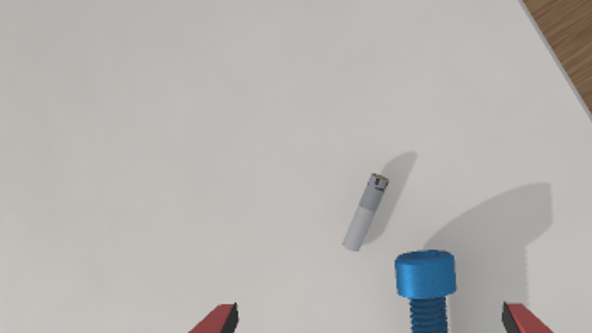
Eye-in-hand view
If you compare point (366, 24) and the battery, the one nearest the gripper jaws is the battery.
